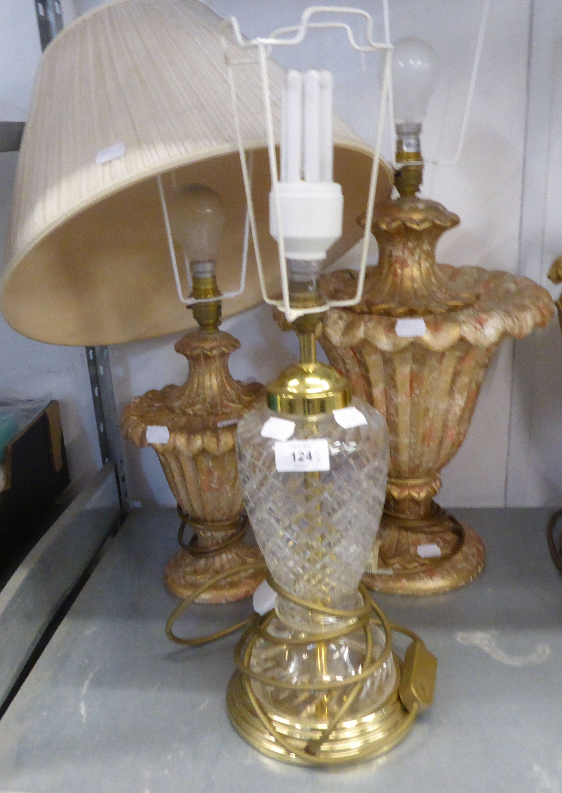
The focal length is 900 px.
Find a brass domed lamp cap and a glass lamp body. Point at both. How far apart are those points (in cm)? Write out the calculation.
Brass domed lamp cap: at (308, 390), depth ≈ 64.2 cm
Glass lamp body: at (316, 554), depth ≈ 69.5 cm
Offset across the image ≈ 12.6 cm
Depth offset = 69.5 - 64.2 = 5.3 cm
Distance = √(offset across the image² + depth offset²) = √(12.6² + 5.3²) = 13.7 cm
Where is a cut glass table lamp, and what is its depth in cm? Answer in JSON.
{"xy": [316, 506], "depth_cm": 68.6}
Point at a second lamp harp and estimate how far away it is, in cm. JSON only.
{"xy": [294, 143], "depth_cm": 59.1}
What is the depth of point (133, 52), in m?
0.647
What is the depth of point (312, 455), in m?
0.634
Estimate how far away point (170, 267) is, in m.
0.909
